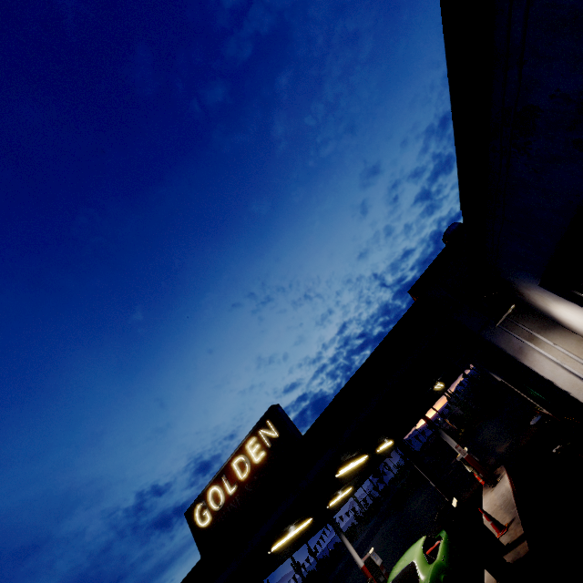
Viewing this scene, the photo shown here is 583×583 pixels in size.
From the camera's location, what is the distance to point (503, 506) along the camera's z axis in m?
9.87

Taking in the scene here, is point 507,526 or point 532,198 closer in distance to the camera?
point 532,198

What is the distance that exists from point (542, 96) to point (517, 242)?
2237mm

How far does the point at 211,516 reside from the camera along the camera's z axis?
32.9 feet

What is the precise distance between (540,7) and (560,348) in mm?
5308

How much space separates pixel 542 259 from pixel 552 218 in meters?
1.01

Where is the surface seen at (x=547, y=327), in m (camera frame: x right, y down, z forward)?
(4.54, 0.64, 5.18)

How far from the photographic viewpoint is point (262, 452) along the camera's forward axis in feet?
31.8

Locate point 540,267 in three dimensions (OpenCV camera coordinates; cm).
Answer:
(324, -31, 379)

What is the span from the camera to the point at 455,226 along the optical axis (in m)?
7.02

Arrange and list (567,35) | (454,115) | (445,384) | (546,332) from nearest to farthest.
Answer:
(567,35)
(454,115)
(546,332)
(445,384)

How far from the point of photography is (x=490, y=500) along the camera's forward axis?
37.7 feet

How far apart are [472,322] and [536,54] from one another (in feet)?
16.6

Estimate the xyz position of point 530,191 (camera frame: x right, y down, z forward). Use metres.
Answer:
(2.21, -0.92, 2.69)

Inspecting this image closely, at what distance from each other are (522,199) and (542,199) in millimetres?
204

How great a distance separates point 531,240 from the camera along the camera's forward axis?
3.39m

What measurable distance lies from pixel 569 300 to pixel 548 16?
3.92 m

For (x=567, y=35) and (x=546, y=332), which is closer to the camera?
(x=567, y=35)

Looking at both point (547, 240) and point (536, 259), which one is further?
point (536, 259)

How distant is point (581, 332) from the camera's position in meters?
4.73

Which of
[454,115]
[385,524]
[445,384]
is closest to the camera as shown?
[454,115]

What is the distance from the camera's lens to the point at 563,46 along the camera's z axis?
61.6 inches

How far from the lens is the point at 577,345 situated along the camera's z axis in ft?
16.1
